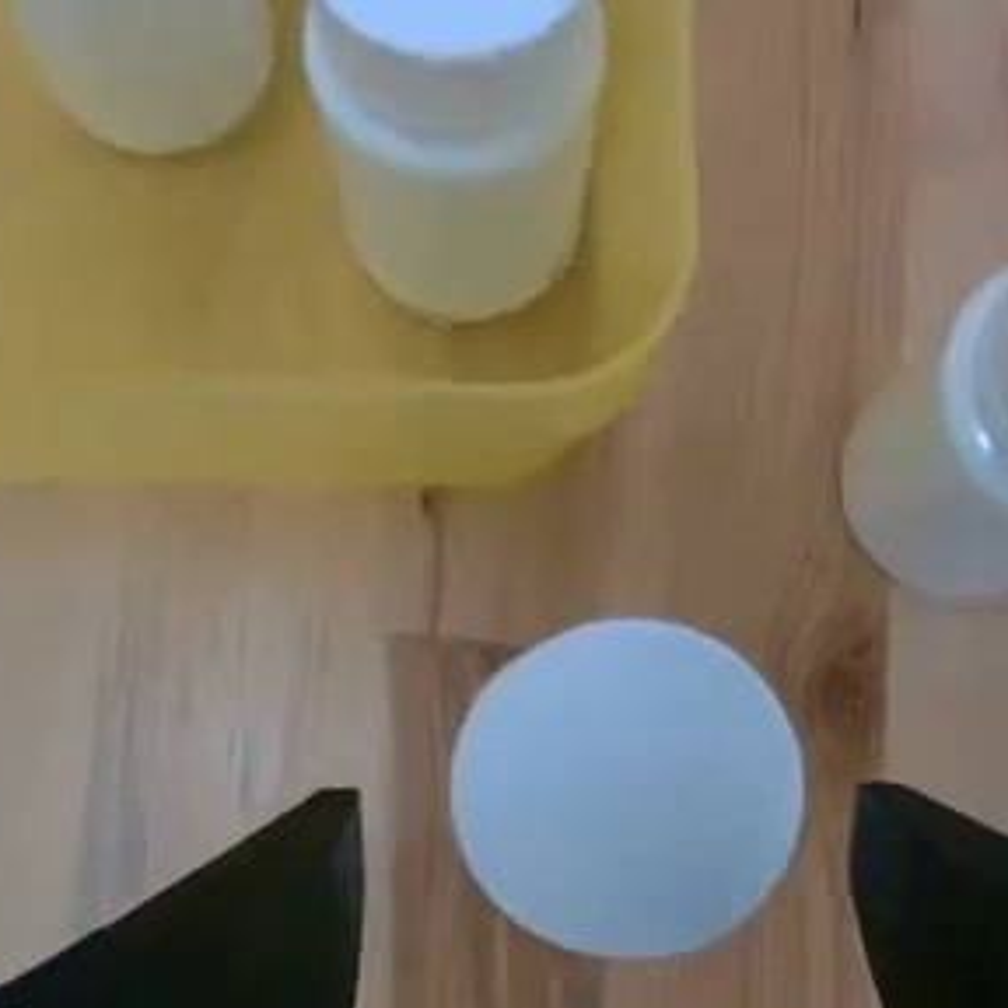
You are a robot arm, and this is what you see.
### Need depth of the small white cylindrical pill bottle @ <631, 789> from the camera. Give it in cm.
Roughly 11.7 cm.

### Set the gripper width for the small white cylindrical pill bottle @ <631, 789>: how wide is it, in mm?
36 mm wide.

